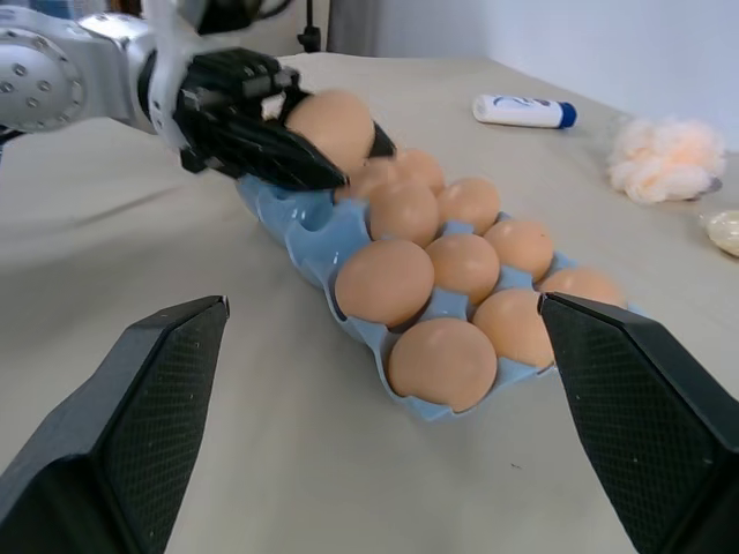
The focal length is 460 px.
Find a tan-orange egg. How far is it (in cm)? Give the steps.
Location: (465, 260)
Edges: (429, 247), (496, 279)
Size in the image = √((496 - 429)² + (279 - 247)²) = 74 px
Physical size ≈ 3.8 cm
Depth = focal length · physical size / size in the image = 460 · 3.8 / 74 = 23.6 cm
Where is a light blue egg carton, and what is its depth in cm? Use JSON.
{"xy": [321, 233], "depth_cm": 23.6}
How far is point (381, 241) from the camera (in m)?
0.22
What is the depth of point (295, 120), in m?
0.26
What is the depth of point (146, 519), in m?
0.06
